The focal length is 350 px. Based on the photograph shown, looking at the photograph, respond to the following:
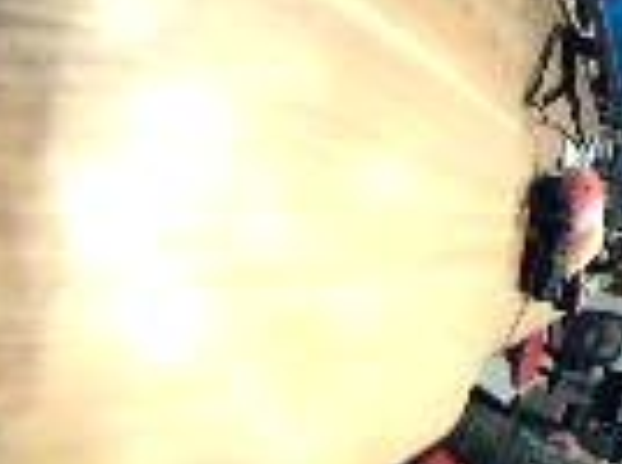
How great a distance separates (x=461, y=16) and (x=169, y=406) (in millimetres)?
308

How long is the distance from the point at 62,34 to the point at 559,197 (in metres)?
0.608

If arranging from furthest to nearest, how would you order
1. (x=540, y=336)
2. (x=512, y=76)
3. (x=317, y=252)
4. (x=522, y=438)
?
(x=540, y=336) > (x=522, y=438) > (x=512, y=76) > (x=317, y=252)

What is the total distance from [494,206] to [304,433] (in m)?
0.243

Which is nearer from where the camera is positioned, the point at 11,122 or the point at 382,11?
the point at 11,122

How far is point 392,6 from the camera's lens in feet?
0.573

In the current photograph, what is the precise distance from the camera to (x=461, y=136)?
0.788 feet

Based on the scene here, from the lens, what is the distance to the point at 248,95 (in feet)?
0.421

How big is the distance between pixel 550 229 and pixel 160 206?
572 millimetres

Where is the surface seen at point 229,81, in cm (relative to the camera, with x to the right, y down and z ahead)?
(-3.0, -5.7, 12.2)

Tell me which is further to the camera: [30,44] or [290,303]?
[290,303]

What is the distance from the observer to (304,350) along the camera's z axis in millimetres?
170

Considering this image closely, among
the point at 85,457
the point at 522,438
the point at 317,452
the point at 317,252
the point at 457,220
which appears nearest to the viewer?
the point at 85,457

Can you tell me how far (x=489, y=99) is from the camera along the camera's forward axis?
268 millimetres

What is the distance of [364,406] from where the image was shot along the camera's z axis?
216mm

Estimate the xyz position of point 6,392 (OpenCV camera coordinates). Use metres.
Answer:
(-0.102, 0.058, 0.086)

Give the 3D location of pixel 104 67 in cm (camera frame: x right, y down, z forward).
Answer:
(-6.6, -5.3, 9.2)

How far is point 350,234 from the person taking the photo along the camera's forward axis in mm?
177

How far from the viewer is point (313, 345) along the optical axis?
174 millimetres

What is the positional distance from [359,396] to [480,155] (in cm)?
20.1

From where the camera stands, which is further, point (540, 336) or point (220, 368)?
point (540, 336)

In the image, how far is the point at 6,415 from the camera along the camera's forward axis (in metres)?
0.086

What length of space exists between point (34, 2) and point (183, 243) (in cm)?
9.8
